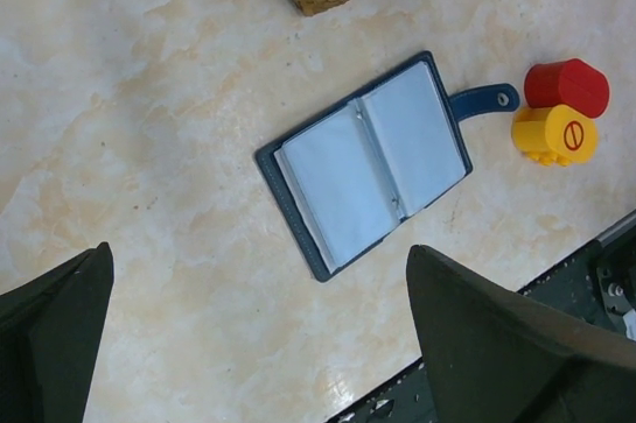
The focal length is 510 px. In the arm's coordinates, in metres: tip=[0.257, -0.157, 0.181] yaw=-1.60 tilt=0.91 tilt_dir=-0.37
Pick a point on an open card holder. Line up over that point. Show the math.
Open card holder: at (368, 164)
Going straight down, the gripper lands at: (148, 217)
Gap right in the picture ≈ 0.149 m
Gap up in the picture ≈ 0.033 m
Picture right, in the arm's axes = (cos(yaw), sin(yaw)) = (cos(-1.60), sin(-1.60)) = (-0.029, -1.000)
Picture up, in the arm's axes = (-sin(yaw), cos(yaw)) = (1.000, -0.029)
Move = gap right * picture right + gap up * picture up = 0.149 * (-0.029, -1.000) + 0.033 * (1.000, -0.029) = (0.029, -0.150) m
Goal = tip + move = (0.257, -0.157) + (0.029, -0.150) = (0.286, -0.307) m
Distance to move = sqrt(0.029^2 + (-0.150)^2) = 0.153 m
Lined up to begin with (within 0.02 m)? 0.153 >= 0.02, so no
